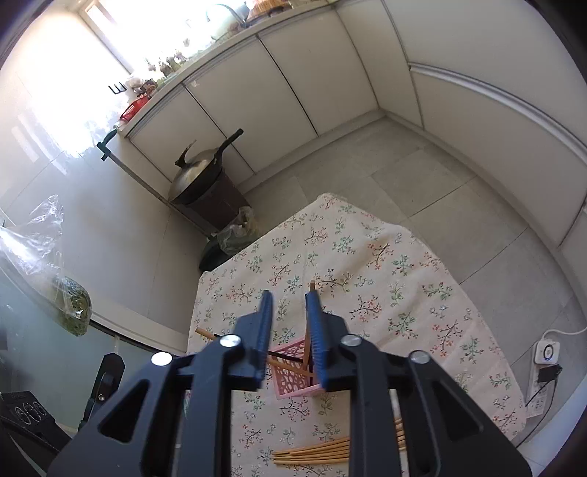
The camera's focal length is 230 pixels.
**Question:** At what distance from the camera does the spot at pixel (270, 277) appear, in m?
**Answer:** 0.502 metres.

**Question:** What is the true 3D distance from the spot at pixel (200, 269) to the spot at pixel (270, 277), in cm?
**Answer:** 65.4 centimetres.

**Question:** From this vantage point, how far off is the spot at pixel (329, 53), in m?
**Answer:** 0.794 metres.

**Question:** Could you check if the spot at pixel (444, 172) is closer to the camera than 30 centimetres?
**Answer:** No.

